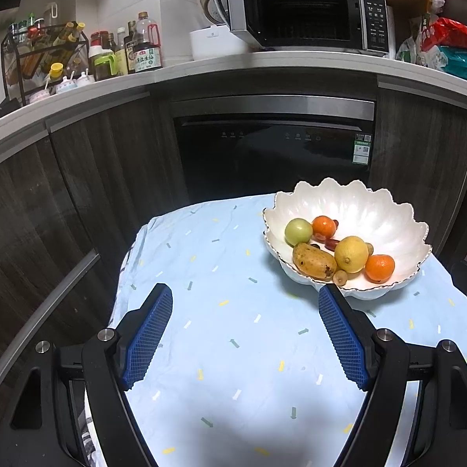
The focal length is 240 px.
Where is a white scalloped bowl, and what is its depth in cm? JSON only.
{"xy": [366, 214], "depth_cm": 43.5}
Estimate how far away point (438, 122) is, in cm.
42.3
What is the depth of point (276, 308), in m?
0.321
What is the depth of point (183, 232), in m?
0.470
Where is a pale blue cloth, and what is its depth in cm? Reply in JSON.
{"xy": [264, 343], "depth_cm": 27.7}
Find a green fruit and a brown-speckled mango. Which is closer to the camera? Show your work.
Green fruit: at (299, 230), depth ≈ 38.1 cm
Brown-speckled mango: at (314, 262), depth ≈ 33.0 cm
Compare the depths: 33.0 < 38.1
Closer: brown-speckled mango
